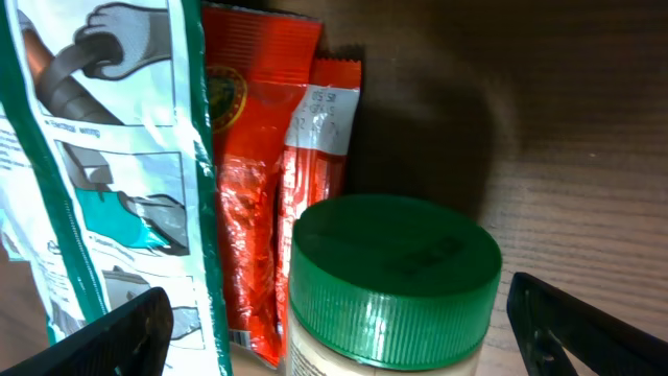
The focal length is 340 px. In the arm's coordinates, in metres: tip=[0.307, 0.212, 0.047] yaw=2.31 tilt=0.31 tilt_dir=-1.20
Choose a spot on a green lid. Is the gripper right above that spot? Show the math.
Green lid: at (395, 276)
Going straight down, the gripper lands at: (330, 310)
Error right in the picture ≈ 0.016 m
Error up in the picture ≈ 0.013 m
Picture right, in the arm's axes = (cos(yaw), sin(yaw)) = (cos(2.31), sin(2.31)) = (-0.674, 0.739)
Picture up, in the arm's axes = (-sin(yaw), cos(yaw)) = (-0.739, -0.674)
Move = error right · picture right + error up · picture up = 0.016 · (-0.674, 0.739) + 0.013 · (-0.739, -0.674) = (-0.020, 0.003) m
New position = tip + move = (0.307, 0.212) + (-0.020, 0.003) = (0.287, 0.215) m
Distance to move = √((-0.020)² + 0.003²) = 0.02022 m
Lined up (within 0.02 m)? 0.02022 ≥ 0.02, so no
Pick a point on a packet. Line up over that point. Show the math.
Packet: at (108, 165)
Going straight down, the gripper lands at: (330, 310)
Error right in the picture ≈ -0.085 m
Error up in the picture ≈ 0.033 m
Picture right, in the arm's axes = (cos(yaw), sin(yaw)) = (cos(2.31), sin(2.31)) = (-0.674, 0.739)
Picture up, in the arm's axes = (-sin(yaw), cos(yaw)) = (-0.739, -0.674)
Move = error right · picture right + error up · picture up = -0.085 · (-0.674, 0.739) + 0.033 · (-0.739, -0.674) = (0.033, -0.085) m
New position = tip + move = (0.307, 0.212) + (0.033, -0.085) = (0.340, 0.127) m
Distance to move = √(0.033² + (-0.085)²) = 0.091 m
Already lined up (within 0.02 m)? 0.091 ≥ 0.02, so no
